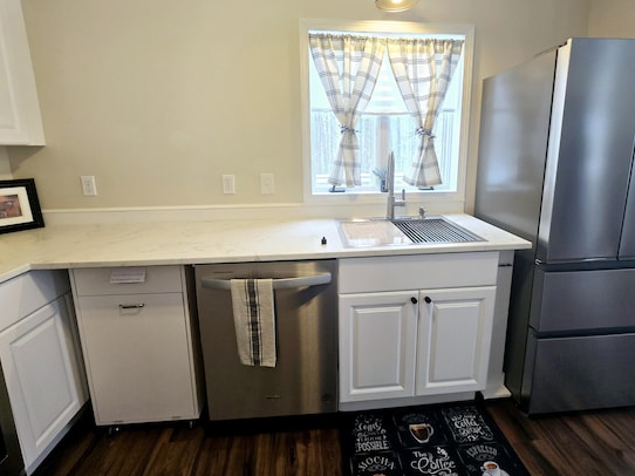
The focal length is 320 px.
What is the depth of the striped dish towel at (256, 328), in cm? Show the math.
Endpoints: (251, 278), (255, 366)
Actual span: about 38.4 cm
Apparent span = sqrt((255 - 251)^2 + (366 - 278)^2) = 88 px
Distance from the camera = focal length * actual span / apparent span = 320 * 38.4 / 88 = 139.6 cm
